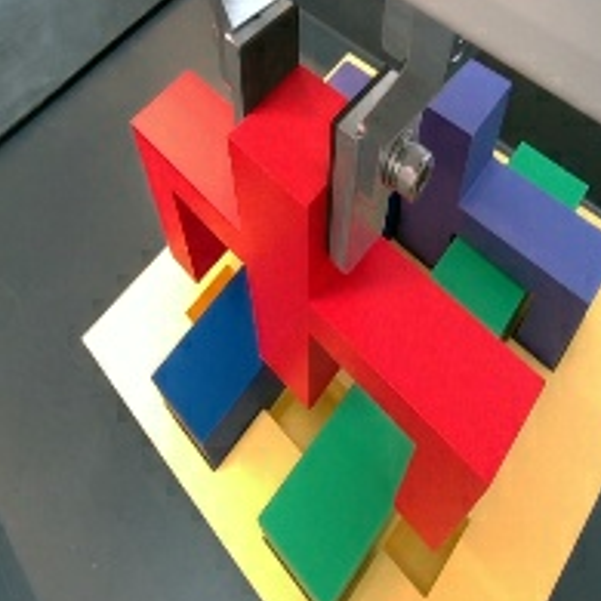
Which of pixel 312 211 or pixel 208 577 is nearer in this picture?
pixel 312 211

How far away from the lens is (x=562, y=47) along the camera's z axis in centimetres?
6.4

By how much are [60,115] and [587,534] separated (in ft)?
1.483

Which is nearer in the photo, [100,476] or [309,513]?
[309,513]

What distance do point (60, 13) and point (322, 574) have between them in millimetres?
430

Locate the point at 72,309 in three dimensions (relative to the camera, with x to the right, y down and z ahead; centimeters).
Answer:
(-16.1, 0.5, 33.3)

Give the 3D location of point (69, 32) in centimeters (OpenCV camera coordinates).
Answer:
(-21.1, -18.4, 42.7)

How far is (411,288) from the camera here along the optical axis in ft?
0.507

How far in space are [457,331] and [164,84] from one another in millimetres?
355

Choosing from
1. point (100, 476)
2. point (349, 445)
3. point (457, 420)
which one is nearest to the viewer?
point (457, 420)

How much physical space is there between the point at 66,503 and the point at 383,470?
0.641ft

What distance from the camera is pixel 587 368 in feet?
0.768

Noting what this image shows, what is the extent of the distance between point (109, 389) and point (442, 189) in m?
0.221

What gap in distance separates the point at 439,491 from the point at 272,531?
0.066 m

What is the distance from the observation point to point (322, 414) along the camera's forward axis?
0.255 m

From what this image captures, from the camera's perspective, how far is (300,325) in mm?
167

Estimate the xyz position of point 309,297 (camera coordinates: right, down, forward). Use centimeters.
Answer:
(0.3, -0.1, 15.2)

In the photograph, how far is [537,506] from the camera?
21.1 cm

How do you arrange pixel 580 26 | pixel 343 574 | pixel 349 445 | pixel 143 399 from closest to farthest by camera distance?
pixel 580 26
pixel 343 574
pixel 349 445
pixel 143 399

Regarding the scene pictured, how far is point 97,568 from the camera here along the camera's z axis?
26.2 cm

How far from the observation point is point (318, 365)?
0.621 ft

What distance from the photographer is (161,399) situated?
0.242 meters

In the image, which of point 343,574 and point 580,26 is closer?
point 580,26
